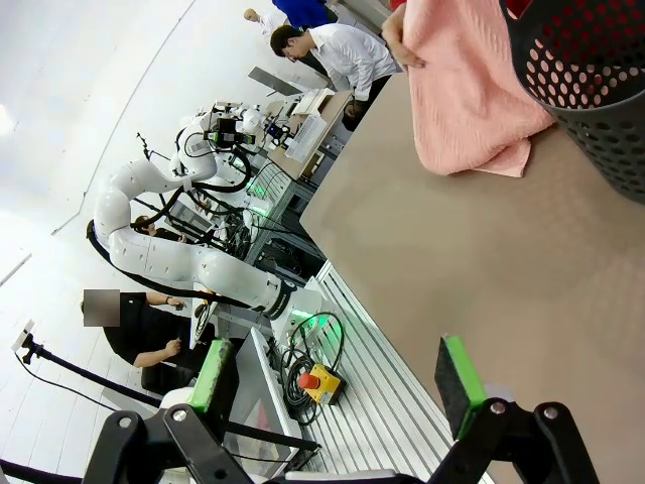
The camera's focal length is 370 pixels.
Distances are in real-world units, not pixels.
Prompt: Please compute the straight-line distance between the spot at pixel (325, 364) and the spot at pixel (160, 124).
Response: 126.1 inches

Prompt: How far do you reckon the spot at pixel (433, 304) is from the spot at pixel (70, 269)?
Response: 135.2 inches

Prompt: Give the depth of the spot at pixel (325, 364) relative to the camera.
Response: 38.7 inches

